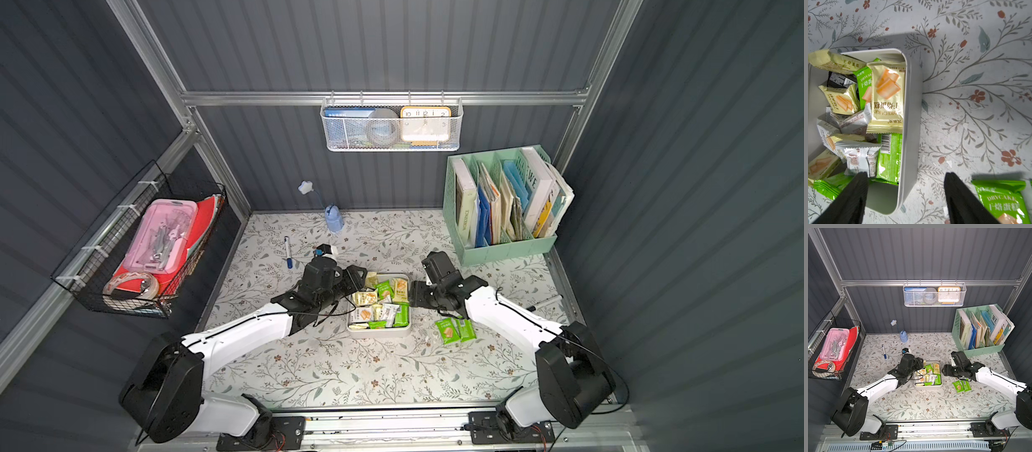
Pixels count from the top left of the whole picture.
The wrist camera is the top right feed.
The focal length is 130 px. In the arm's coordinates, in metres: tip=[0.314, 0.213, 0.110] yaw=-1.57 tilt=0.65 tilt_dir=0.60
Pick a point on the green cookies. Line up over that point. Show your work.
Green cookies: pixel (1010, 202)
Going straight down, the gripper lands at: (936, 146)
Error right in the picture: about 0.083 m
Error up in the picture: about -0.046 m
Picture right, in the arm's axes = (cos(yaw), sin(yaw)) = (cos(-1.57), sin(-1.57)) = (0.001, -1.000)
Picture up, in the arm's axes = (-sin(yaw), cos(yaw)) = (1.000, 0.001)
Move = error right * picture right + error up * picture up = 0.083 * (0.001, -1.000) + (-0.046) * (1.000, 0.001) = (-0.046, -0.083) m
New position = tip + move = (0.314, 0.213) + (-0.046, -0.083) = (0.268, 0.130) m
Distance to move = sqrt((-0.046)^2 + (-0.083)^2) = 0.095 m
Already lined up (within 0.02 m)? 0.095 >= 0.02, so no
